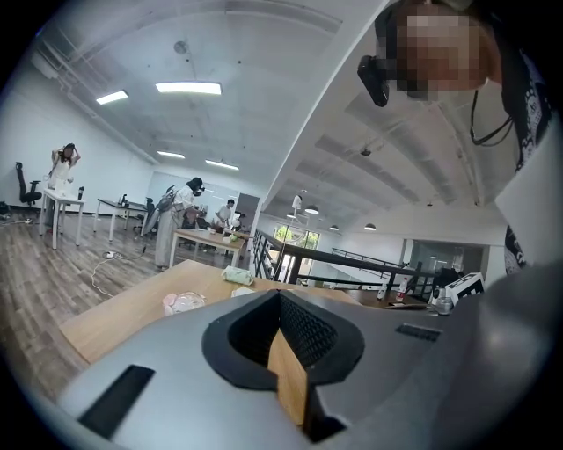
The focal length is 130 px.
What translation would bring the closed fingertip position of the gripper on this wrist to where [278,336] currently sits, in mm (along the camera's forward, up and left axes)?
(257, -314, 10)

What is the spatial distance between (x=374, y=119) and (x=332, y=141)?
48.79 inches

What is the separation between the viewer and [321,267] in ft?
18.96

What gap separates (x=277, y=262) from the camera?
1.07 metres

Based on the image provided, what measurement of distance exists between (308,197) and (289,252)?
5.42m

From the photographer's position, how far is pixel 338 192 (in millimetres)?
5212

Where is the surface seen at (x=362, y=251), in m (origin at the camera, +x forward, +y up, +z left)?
(5.612, -1.238, -3.955)

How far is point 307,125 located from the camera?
1.10 meters

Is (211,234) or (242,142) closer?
(211,234)

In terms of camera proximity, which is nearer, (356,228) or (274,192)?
(274,192)

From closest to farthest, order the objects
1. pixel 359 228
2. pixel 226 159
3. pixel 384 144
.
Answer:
pixel 384 144
pixel 226 159
pixel 359 228

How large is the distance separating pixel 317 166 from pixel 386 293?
411.7 centimetres

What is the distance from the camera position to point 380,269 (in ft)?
3.70

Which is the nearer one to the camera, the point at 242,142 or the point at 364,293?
the point at 364,293

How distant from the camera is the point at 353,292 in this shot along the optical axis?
1016mm

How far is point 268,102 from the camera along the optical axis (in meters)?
2.30

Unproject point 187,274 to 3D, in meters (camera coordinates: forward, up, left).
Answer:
(0.596, -0.258, 0.477)

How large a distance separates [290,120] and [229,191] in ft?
11.51

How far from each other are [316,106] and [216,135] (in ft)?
13.79

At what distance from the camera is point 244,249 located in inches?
197.58

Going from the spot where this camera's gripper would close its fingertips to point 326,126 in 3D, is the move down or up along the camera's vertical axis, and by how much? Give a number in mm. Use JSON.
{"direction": "up", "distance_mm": 1020}

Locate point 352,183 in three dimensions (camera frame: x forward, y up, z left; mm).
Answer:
(4395, 1558, -2687)

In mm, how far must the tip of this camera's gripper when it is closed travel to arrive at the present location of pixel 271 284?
771

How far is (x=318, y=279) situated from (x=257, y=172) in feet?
16.84

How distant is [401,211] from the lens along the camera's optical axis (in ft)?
15.57

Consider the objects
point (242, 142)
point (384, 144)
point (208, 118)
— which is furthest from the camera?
point (242, 142)

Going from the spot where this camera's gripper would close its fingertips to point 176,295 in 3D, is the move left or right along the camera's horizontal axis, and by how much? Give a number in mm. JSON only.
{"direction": "left", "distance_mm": 207}
